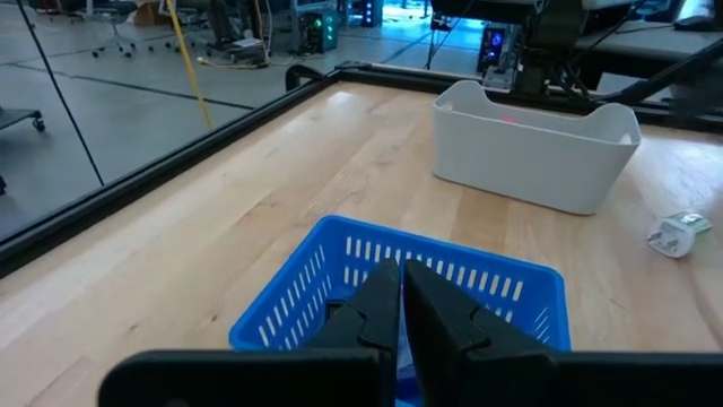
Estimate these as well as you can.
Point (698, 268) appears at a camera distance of 31.5 cm.
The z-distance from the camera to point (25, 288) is 27.5 cm.
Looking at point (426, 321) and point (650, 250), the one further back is point (650, 250).
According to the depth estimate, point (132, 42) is 396.7 cm from the camera.
